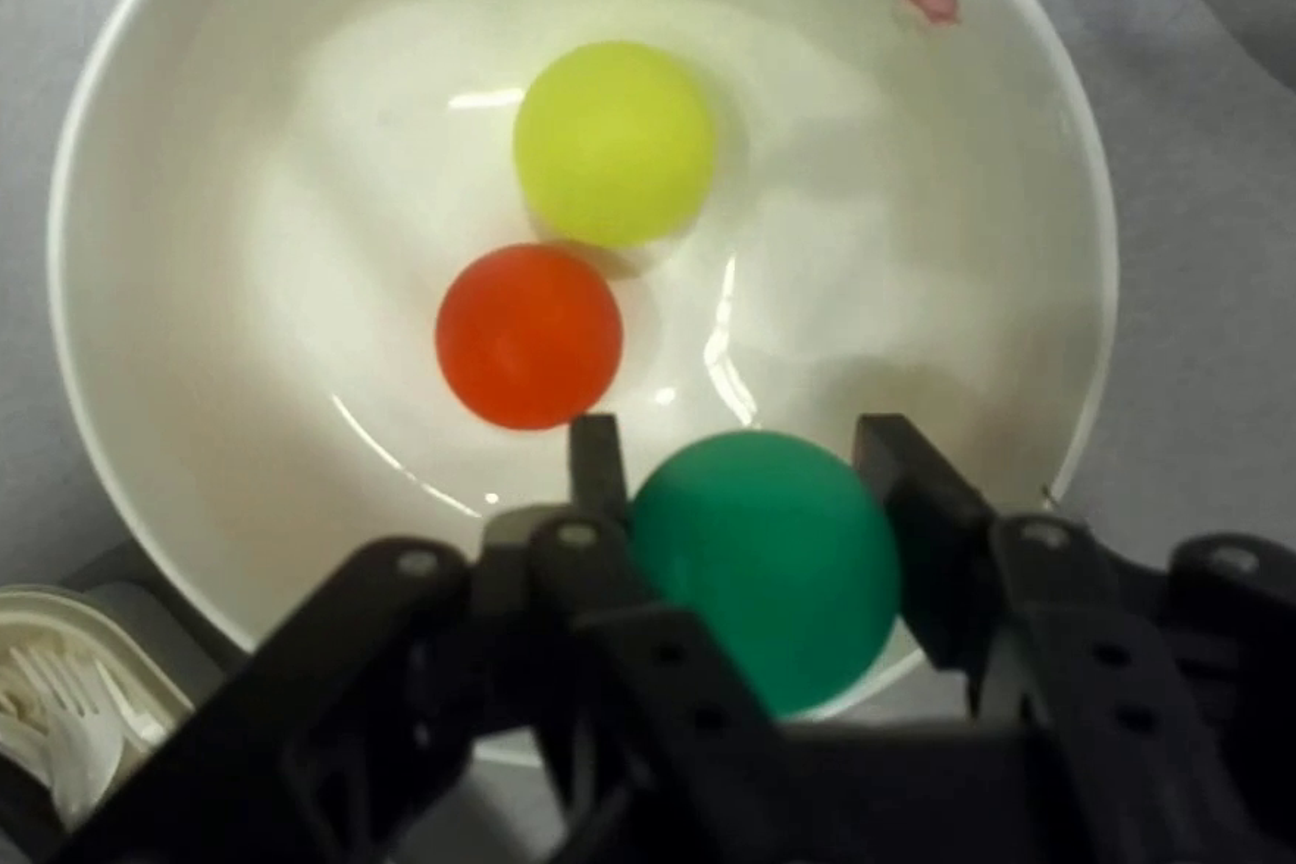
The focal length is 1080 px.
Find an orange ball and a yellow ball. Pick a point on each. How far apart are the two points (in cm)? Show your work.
Orange ball: at (526, 337), depth: about 22.4 cm
Yellow ball: at (614, 144), depth: about 20.7 cm
Gap across the image: about 4.1 cm
Depth gap = 22.4 - 20.7 = 1.7 cm
Distance = sqrt(gap across the image^2 + depth gap^2) = sqrt(4.1^2 + 1.7^2) = 4.4 cm
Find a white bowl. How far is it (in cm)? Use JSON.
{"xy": [207, 180], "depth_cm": 20.9}
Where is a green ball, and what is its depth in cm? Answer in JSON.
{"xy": [764, 591], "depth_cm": 14.8}
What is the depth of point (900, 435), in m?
0.156
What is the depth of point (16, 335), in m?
0.277
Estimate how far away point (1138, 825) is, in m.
0.074
